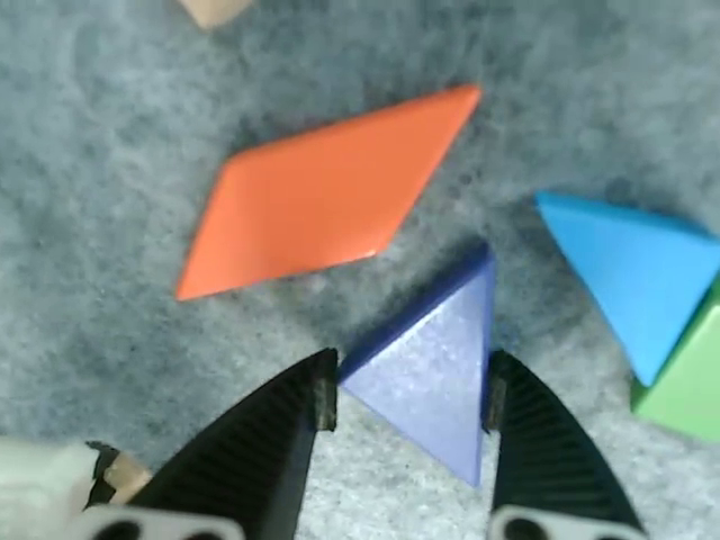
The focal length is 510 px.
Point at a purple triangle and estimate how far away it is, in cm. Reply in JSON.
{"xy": [419, 370], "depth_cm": 11.1}
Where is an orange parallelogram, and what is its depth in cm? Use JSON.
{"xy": [316, 199], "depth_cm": 9.4}
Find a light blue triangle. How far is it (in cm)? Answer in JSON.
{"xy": [648, 267], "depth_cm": 9.2}
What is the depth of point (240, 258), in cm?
10.3
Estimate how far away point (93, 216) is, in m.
0.113
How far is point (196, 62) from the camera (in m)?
0.094
